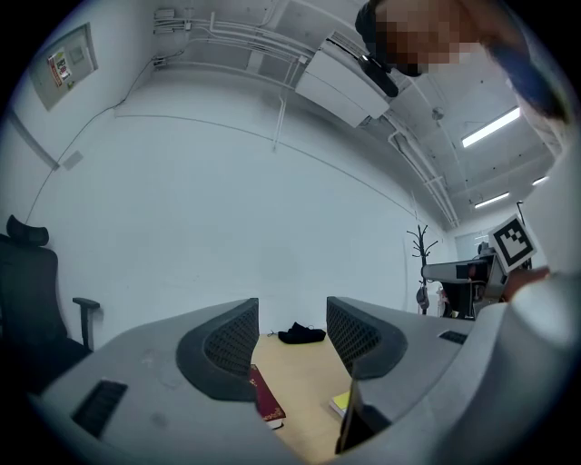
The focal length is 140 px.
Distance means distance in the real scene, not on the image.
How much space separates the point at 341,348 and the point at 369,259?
122.7cm

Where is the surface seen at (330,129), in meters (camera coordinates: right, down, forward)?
(0.465, -1.275, 1.436)

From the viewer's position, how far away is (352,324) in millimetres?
65

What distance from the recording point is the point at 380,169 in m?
1.720

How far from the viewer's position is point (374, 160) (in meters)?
1.711

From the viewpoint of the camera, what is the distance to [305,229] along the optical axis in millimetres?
908

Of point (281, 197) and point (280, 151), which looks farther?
point (280, 151)

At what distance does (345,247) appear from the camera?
1018 millimetres

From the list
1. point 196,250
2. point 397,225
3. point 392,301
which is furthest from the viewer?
point 397,225

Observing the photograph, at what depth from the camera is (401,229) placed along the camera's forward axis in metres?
1.538

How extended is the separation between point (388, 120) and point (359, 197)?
1081mm

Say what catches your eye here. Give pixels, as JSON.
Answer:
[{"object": "maroon book", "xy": [264, 399]}]

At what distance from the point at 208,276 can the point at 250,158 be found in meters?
0.790

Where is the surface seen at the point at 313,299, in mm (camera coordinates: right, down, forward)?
(129, 424, 811)

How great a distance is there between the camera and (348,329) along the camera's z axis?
0.227ft

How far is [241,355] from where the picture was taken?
0.219ft

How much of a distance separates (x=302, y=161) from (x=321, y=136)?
0.548 metres

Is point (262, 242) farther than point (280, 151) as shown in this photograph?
No
